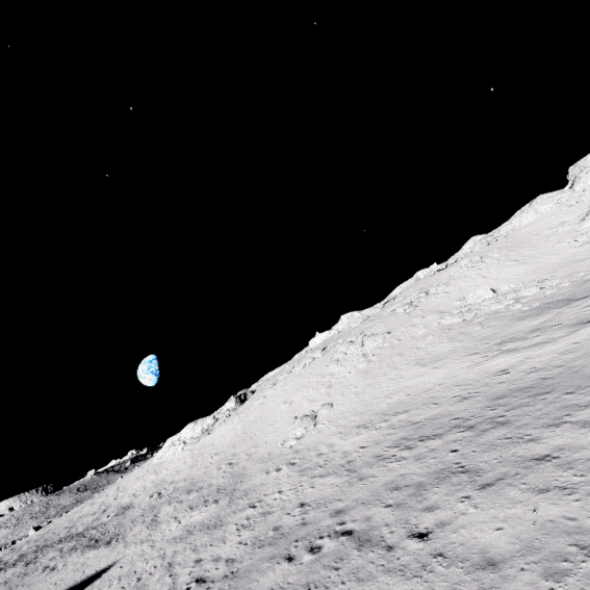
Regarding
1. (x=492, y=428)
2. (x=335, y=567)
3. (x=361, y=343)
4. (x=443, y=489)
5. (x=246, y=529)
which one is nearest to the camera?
(x=335, y=567)

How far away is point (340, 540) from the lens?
10950 mm

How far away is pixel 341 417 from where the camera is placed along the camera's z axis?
992 inches

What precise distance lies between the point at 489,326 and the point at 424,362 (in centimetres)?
628

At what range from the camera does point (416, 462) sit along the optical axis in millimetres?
13347

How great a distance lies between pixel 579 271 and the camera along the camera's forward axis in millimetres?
28572

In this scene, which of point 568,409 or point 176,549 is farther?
point 176,549

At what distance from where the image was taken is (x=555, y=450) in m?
9.55

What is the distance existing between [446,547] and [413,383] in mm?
16528

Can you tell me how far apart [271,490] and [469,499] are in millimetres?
13223

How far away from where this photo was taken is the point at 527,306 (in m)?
26.7

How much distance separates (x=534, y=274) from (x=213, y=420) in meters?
41.0

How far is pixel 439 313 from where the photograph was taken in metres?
34.5

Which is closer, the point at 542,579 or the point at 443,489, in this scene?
the point at 542,579

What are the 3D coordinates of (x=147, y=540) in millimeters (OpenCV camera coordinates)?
(-9317, 15627, 21444)

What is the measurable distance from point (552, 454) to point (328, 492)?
948 centimetres

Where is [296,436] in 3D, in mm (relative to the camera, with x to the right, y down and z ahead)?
(135, 11161, 26063)

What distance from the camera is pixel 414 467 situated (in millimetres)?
13035

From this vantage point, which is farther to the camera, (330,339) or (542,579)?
(330,339)

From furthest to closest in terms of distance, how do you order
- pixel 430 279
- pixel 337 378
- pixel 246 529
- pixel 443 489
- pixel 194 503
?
pixel 430 279 > pixel 337 378 > pixel 194 503 > pixel 246 529 > pixel 443 489

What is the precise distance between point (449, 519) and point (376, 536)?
238cm

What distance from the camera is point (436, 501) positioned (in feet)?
33.5

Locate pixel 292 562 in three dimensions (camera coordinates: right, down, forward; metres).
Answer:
(-0.05, 9.09, 11.25)
